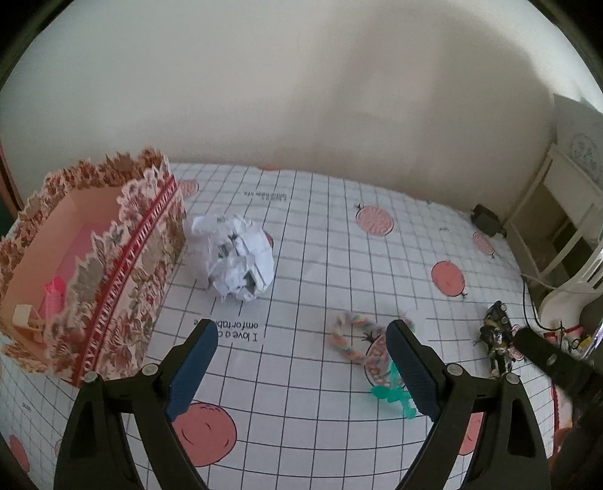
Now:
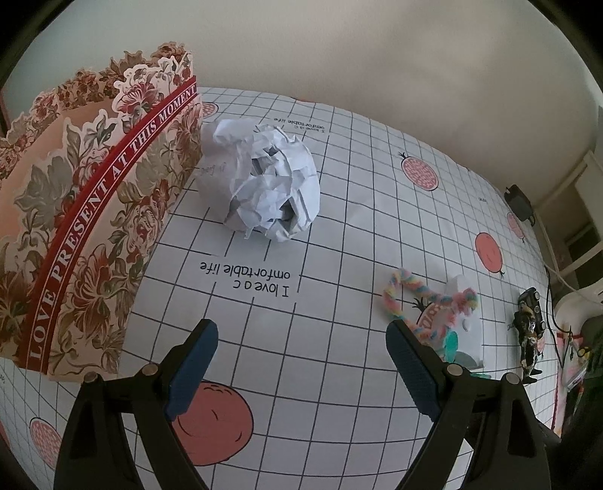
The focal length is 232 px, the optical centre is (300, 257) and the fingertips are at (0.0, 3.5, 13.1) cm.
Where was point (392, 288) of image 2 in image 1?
[338, 329]
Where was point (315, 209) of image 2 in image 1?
[269, 276]
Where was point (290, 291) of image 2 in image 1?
[258, 336]
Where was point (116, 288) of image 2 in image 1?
[135, 339]
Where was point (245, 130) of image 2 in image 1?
[212, 224]
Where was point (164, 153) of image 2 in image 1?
[159, 242]
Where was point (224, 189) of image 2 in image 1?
[203, 268]
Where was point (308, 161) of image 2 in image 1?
[261, 239]
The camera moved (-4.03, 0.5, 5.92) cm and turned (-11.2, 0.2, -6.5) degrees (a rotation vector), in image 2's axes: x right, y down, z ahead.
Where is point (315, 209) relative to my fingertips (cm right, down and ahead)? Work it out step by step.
Match in image 1: (269, 276)
Lens distortion: small
Without the rotation = (269, 276) rotated by (11.2, -0.2, 6.5) degrees = (269, 227)
Parallax in x = 269 - 315 = -46 px
Pixels from centre = 269 - 300 = -31 px
Depth = (focal length · move right - pixels from centre · move ahead) / parallax = (232 · (-4.03) - (-31) · 5.92) / (-46) = (-934.96 - (-183.52)) / (-46) = -751.44 / (-46) = 16.3 cm
Right of the camera = (x - centre x) · depth / focal length = (315 - 300) · 16.3 / 232 = 1.1 cm
Down from the camera = (y - centre y) · depth / focal length = (209 - 257) · 16.3 / 232 = -3.4 cm
Offset = (right, down, depth) - fingertips = (1.1, -3.4, 16.3) - (0.0, 3.5, 13.1) = (1.1, -6.9, 3.2) cm
Between the fingers? no
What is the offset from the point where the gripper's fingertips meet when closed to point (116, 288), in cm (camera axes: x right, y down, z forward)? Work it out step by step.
Match in image 1: (135, 339)
Lens distortion: too large to triangulate
Depth ≈ 11.1 cm
Right of the camera ≈ -11.6 cm
Down from the camera ≈ 1.9 cm
Offset = (right, down, depth) - fingertips = (-11.6, 1.9, 11.1) - (0.0, 3.5, 13.1) = (-11.6, -1.6, -2.0) cm
Between the fingers? no
